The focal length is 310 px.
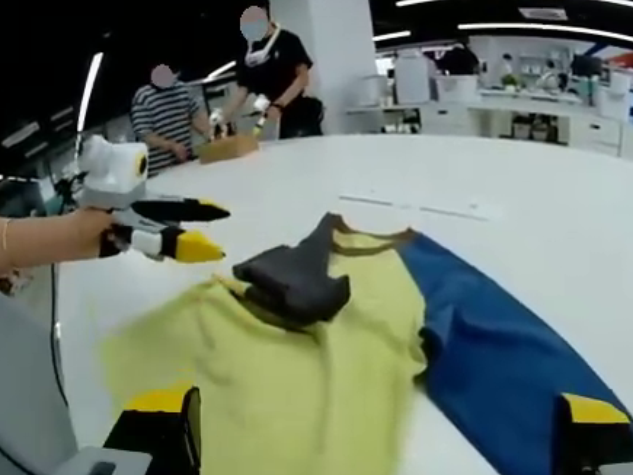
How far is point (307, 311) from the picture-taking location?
0.27 m

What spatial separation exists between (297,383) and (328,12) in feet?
10.78

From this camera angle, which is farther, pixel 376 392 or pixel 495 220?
pixel 495 220

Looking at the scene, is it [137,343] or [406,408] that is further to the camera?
[137,343]

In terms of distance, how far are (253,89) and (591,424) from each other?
5.960ft

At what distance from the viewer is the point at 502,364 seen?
0.19 metres

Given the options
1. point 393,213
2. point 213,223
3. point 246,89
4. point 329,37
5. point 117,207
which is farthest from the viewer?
point 329,37

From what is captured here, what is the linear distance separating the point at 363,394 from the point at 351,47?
336.1 centimetres

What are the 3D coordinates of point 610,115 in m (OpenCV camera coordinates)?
(1.941, -0.899, 1.262)

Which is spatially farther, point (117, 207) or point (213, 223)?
point (213, 223)

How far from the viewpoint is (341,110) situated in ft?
9.33

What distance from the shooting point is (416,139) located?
38.25 inches

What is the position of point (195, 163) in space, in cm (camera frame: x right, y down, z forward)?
(-67.7, -40.3, 158.5)

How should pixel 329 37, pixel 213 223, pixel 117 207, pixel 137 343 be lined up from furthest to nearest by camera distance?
pixel 329 37, pixel 213 223, pixel 137 343, pixel 117 207

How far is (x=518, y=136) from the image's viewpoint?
12.282 ft

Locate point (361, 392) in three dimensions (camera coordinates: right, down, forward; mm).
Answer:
(30, 114, 205)

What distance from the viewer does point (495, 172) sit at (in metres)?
0.57

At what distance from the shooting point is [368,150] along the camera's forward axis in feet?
3.00

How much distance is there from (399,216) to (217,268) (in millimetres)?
289

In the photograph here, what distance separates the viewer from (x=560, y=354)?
17.6cm

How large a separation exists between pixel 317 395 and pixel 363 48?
349.1 cm

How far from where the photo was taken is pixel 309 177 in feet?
2.56

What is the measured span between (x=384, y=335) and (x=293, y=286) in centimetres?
9.9
